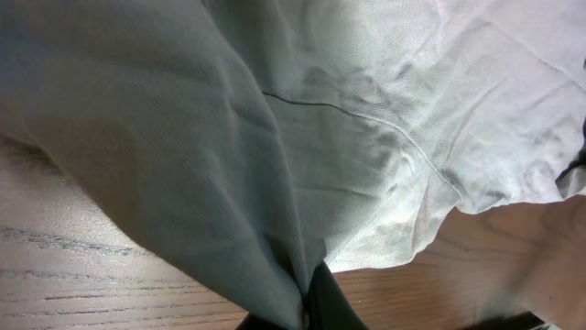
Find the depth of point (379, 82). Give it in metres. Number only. 0.147
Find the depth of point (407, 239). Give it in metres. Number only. 0.201
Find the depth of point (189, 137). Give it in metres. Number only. 0.092
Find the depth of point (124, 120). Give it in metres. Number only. 0.085
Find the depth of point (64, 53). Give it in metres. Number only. 0.077
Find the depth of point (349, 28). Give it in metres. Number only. 0.125
